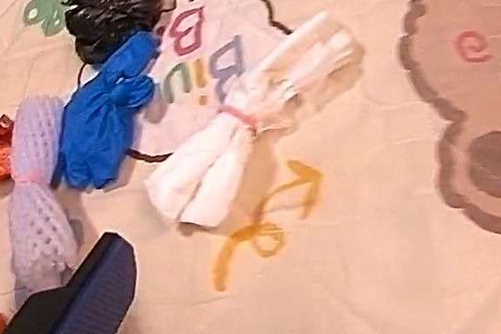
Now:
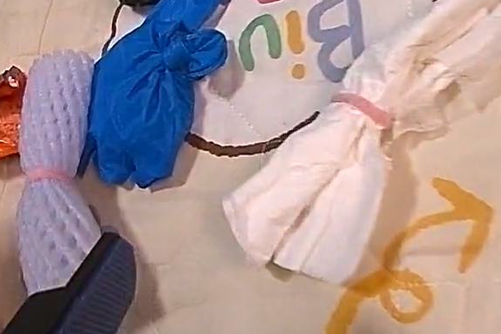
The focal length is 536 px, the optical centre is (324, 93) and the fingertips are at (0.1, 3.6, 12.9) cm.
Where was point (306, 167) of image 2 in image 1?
[195, 153]
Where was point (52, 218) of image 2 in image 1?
[36, 210]
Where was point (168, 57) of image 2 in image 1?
[114, 95]
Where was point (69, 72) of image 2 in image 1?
[46, 110]
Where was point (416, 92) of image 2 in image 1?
[271, 102]
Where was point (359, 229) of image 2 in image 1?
[228, 190]
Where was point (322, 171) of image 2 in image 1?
[206, 156]
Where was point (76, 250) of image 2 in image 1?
[57, 234]
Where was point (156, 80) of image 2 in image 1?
[105, 111]
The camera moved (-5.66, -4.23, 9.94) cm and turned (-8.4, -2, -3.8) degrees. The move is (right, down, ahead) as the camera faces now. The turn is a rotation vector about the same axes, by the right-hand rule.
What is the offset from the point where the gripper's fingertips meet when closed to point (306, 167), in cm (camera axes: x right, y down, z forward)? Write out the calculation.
Match in image 1: (195, 153)
Lens distortion: small
Corrected for the turn = (195, 153) rotated by (8.4, 2, 3.8) degrees = (214, 66)
Shift in y = 66 - 167 = -101 px
Pixels from centre = 66 - 93 = -27 px
Depth = (focal length * move down - pixels from centre * move ahead) / shift = (536 * (-4.23) - (-27) * 9.94) / (-101) = (-2267.28 - (-268.38)) / (-101) = -1998.9 / (-101) = 19.8 cm
Right of the camera = (x - centre x) * depth / focal length = (306 - 324) * 19.8 / 536 = -0.7 cm
Down from the camera = (y - centre y) * depth / focal length = (167 - 93) * 19.8 / 536 = 2.7 cm
From the fingertips = (right, down, depth) - fingertips = (-0.7, 2.7, 19.8) - (0.1, 3.6, 12.9) = (-0.8, -0.9, 6.9) cm
Between the fingers? no
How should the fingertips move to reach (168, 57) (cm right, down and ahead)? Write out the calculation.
Match in image 1: (114, 95)
Lens distortion: noticeable, but triangulation still works here
Corrected for the turn = (114, 95) rotated by (8.4, 2, 3.8) degrees = (136, 3)
Shift in y = 3 - 57 = -54 px
Pixels from centre = 3 - 93 = -90 px
Depth = (focal length * move down - pixels from centre * move ahead) / shift = (536 * (-4.23) - (-90) * 9.94) / (-54) = (-2267.28 - (-894.6)) / (-54) = -1372.68 / (-54) = 25.4 cm
Right of the camera: about -7.6 cm
Down from the camera: about -1.8 cm
From the fingertips = (right, down, depth) - fingertips = (-7.6, -1.8, 25.4) - (0.1, 3.6, 12.9) = (-7.7, -5.4, 12.5) cm
Between the fingers? no
